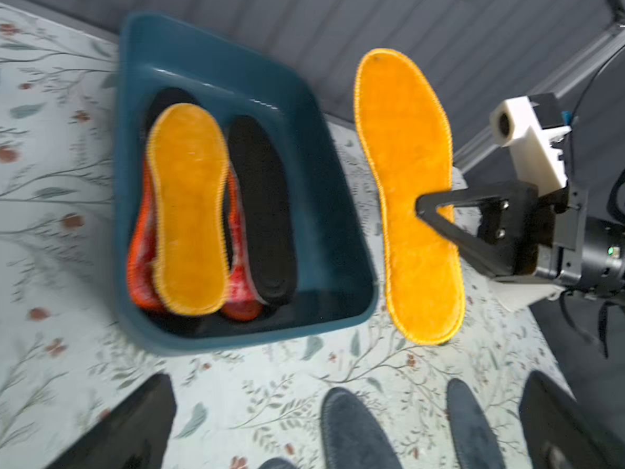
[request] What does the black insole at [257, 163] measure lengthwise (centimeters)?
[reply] Probably 22.7 cm.
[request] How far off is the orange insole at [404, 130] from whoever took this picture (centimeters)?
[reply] The orange insole at [404, 130] sits about 29.4 cm away.
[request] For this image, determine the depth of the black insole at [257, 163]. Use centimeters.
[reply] Around 42.2 cm.
